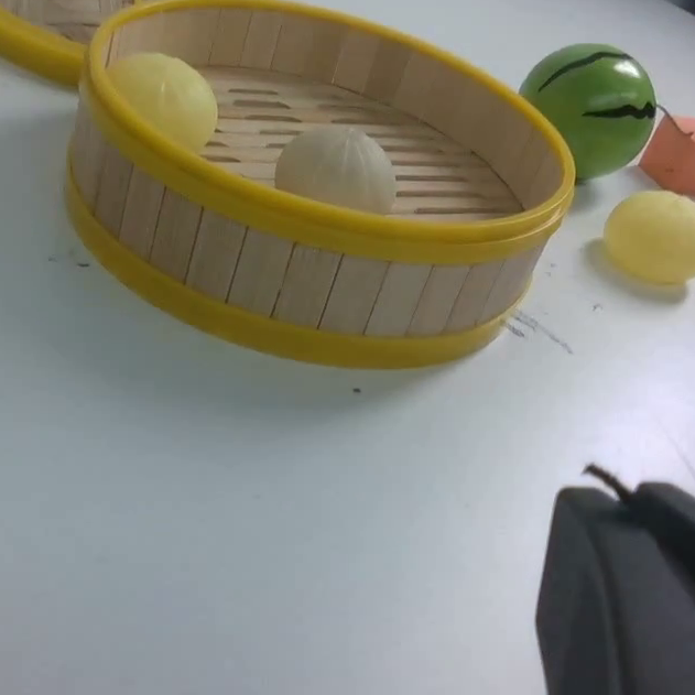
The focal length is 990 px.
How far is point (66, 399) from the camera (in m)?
0.343
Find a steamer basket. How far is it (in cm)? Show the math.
Position in the image: (335, 285)
Edges: (76, 121), (542, 248)
Apparent size = sqrt((542 - 76)^2 + (248 - 121)^2) = 483 px
Physical size ≈ 19.6 cm
Distance from the camera = focal length * physical size / apparent size = 990 * 19.6 / 483 = 40.2 cm
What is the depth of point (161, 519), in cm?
31.1
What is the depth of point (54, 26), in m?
0.540
